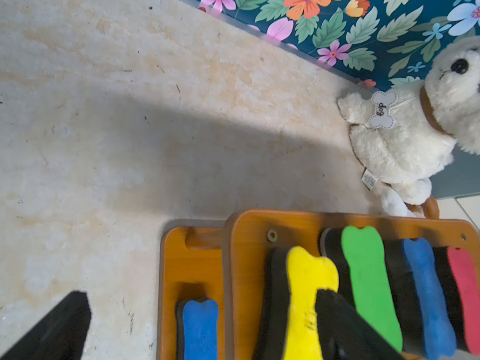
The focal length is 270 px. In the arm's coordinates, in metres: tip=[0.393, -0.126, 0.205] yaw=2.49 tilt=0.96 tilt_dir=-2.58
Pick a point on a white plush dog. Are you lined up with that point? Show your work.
White plush dog: at (440, 116)
Spot straight below the gripper: (118, 285)
Gap right in the image ≈ 0.373 m
Gap up in the image ≈ 0.186 m
Image right, in the arm's axes = (cos(yaw), sin(yaw)) = (cos(2.49), sin(2.49)) = (-0.795, 0.606)
Image up, in the arm's axes = (-sin(yaw), cos(yaw)) = (-0.606, -0.795)
Move = gap right · image right + gap up · image up = 0.373 · (-0.795, 0.606) + 0.186 · (-0.606, -0.795) = (-0.409, 0.078) m
Target = tip + move = (0.393, -0.126) + (-0.409, 0.078) = (-0.016, -0.048) m
Length of the move = √((-0.409)² + 0.078²) = 0.416 m
Lined up (within 0.02 m)? 0.416 ≥ 0.02, so no
